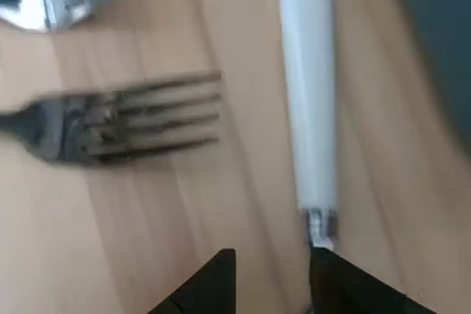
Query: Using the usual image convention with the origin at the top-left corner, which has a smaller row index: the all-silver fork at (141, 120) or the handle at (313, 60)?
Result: The handle
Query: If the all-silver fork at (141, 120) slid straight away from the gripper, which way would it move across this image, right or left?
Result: Left
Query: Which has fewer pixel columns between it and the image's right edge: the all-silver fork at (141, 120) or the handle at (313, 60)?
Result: The handle
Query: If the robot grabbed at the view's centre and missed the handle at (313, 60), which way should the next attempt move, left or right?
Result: Right
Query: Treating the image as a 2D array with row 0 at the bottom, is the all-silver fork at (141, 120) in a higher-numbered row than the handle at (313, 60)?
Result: No
